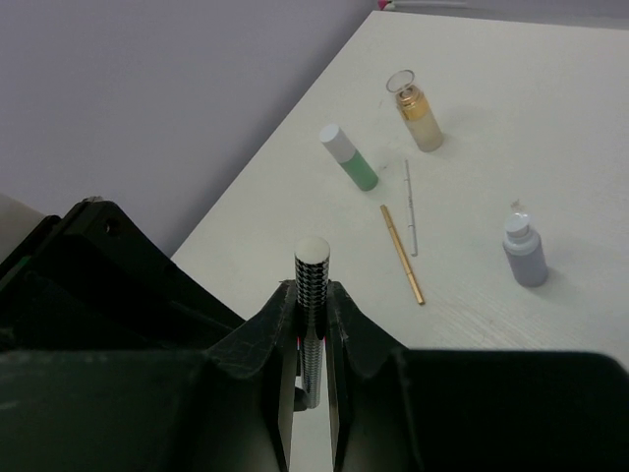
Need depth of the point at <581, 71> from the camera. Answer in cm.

46.2 cm.

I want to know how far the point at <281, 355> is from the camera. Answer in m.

0.082 m.

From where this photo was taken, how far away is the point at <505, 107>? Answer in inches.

19.6 in.

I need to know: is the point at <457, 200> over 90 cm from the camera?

Nope.

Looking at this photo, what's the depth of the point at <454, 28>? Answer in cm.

61.6 cm.

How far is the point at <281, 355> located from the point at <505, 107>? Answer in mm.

525 mm.

